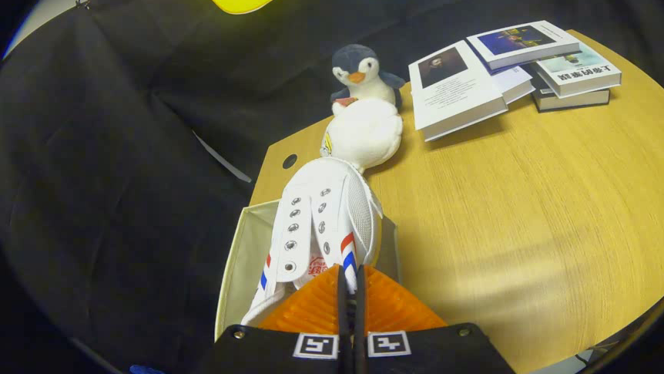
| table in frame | 1 |
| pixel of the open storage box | column 234, row 266 |
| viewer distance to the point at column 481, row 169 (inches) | 14.6 |
